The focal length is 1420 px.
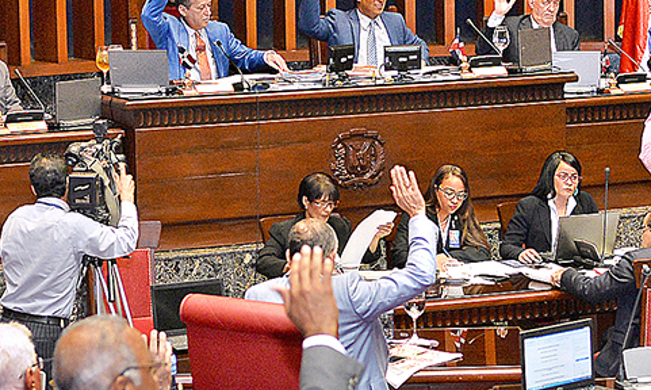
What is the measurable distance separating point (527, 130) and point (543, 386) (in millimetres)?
3405

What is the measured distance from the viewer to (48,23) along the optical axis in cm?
878

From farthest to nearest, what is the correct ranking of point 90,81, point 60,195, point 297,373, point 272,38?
point 272,38 → point 90,81 → point 60,195 → point 297,373

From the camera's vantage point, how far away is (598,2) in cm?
1030

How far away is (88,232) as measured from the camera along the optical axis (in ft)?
15.7

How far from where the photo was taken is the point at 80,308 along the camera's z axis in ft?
16.8

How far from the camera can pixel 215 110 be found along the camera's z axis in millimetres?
6575

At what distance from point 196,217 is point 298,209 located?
0.53m

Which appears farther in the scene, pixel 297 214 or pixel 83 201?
pixel 297 214

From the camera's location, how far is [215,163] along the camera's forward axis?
6.61 meters

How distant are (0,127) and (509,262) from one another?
2.34m

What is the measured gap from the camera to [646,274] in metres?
5.07

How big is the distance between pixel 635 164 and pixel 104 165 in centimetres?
343

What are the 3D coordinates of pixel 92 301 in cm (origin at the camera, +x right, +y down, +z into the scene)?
(-84, 39, 511)

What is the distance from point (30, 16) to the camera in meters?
8.95

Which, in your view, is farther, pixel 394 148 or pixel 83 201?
pixel 394 148

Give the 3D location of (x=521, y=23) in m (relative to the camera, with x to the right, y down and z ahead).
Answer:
(1.17, -1.03, 8.56)

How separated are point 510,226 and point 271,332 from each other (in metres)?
2.50

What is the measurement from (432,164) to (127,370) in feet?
15.6

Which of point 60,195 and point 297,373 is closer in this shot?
point 297,373

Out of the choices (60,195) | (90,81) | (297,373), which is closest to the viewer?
(297,373)

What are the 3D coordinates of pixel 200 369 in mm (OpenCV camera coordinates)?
(-351, 489, 3992)

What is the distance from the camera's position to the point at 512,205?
6665 mm
